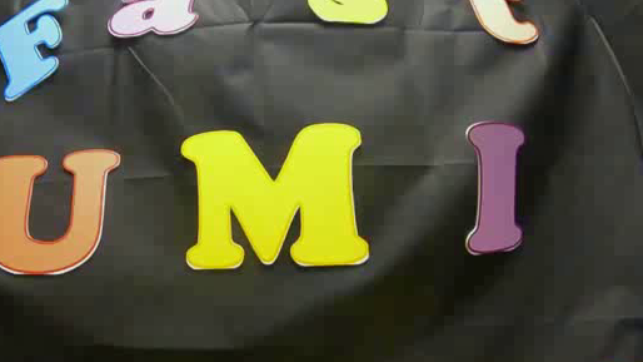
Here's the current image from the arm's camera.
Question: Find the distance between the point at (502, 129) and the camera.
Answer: 0.835 m from the camera.

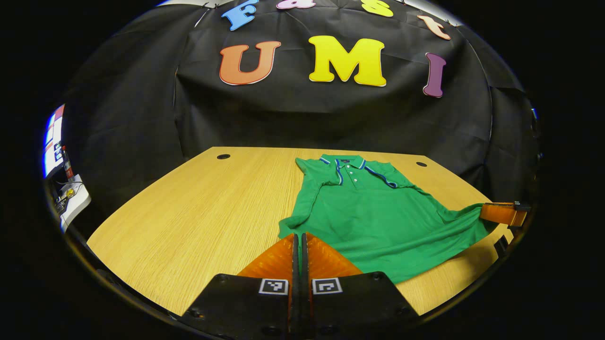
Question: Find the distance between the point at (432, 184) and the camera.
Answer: 0.344 m from the camera.

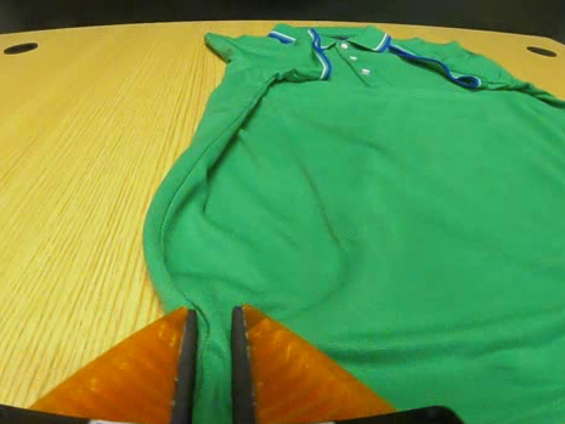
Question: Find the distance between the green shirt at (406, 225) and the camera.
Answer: 0.217 m from the camera.

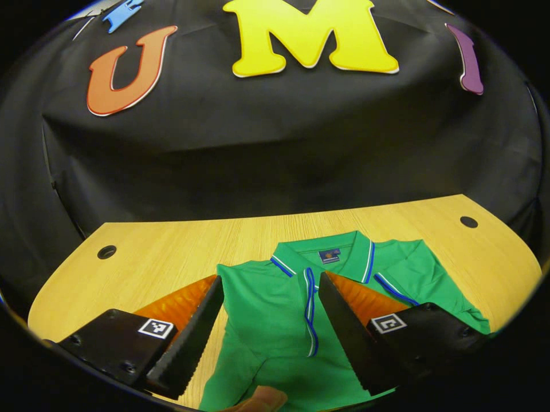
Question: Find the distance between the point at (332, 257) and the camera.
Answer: 0.288 m from the camera.

